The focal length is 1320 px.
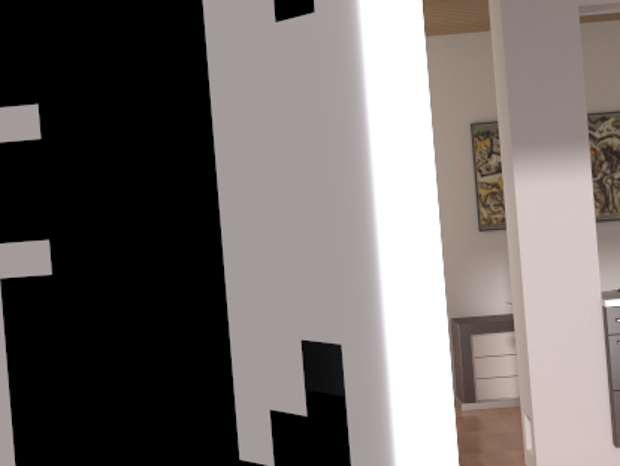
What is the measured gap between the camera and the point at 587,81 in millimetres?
9852

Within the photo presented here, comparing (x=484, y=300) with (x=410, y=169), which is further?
(x=484, y=300)

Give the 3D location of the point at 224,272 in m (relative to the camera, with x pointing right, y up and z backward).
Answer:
(-0.22, -0.10, -3.48)

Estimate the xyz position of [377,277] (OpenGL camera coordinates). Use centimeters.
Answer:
(17, -12, -348)

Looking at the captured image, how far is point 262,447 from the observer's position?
11.4 ft

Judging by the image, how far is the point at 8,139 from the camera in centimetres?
347

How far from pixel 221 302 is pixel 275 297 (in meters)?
0.14

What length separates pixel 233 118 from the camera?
137 inches

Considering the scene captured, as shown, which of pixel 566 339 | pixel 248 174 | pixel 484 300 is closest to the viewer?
pixel 248 174

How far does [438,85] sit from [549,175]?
3.04 meters

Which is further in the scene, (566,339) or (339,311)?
(566,339)

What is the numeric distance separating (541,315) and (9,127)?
4.06 meters

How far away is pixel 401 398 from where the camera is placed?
11.4 ft

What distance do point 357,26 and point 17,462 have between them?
146 centimetres

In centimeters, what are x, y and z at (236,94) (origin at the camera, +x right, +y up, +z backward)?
(-19, 36, -347)

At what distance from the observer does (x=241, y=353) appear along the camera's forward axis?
3.48 metres

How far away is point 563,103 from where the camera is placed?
6.92m

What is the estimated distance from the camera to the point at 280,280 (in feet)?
11.4

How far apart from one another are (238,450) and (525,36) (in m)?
4.00

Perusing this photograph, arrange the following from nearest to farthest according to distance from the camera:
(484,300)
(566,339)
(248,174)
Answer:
(248,174)
(566,339)
(484,300)

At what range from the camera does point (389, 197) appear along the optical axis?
347 centimetres

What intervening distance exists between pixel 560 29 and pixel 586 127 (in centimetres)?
53

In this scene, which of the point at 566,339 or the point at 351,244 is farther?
the point at 566,339
